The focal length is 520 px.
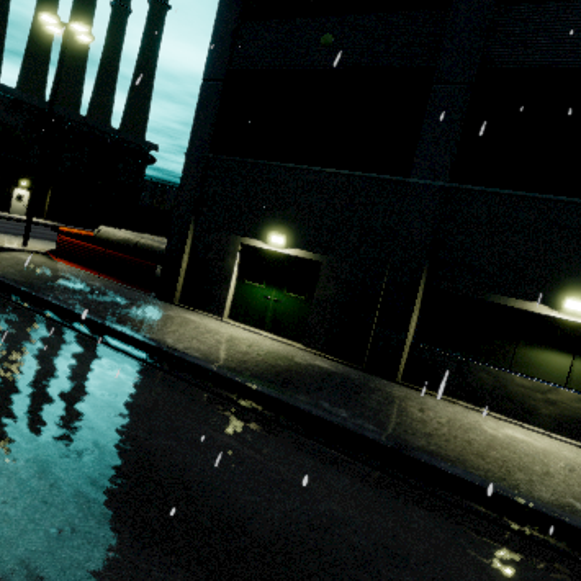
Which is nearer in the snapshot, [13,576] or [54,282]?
[13,576]

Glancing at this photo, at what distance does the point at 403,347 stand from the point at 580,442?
421cm

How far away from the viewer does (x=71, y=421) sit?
670 centimetres

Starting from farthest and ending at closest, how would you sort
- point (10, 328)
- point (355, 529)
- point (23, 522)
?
1. point (10, 328)
2. point (355, 529)
3. point (23, 522)

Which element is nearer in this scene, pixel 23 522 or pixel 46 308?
pixel 23 522

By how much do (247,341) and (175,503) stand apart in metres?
8.93

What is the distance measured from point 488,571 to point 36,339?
8.49 m

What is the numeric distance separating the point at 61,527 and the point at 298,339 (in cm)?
1115

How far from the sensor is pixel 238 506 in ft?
18.5

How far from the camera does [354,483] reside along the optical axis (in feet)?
22.9

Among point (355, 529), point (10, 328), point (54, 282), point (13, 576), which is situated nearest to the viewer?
point (13, 576)

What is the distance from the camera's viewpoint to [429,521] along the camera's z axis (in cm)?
645

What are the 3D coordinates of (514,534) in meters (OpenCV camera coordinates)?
(2.76, 3.01, 6.67)

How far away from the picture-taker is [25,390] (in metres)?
7.35

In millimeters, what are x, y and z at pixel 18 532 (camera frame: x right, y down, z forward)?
(-2275, 2024, 4302)

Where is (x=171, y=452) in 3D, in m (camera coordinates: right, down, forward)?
(-1.51, 2.03, 6.54)

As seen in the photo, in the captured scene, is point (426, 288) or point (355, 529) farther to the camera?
point (426, 288)

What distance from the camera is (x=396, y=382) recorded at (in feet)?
44.1

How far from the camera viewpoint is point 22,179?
153 ft

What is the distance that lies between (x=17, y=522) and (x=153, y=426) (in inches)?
111

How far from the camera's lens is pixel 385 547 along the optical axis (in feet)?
18.3

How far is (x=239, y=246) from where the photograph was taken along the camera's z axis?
16496mm

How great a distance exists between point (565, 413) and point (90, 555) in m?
10.6
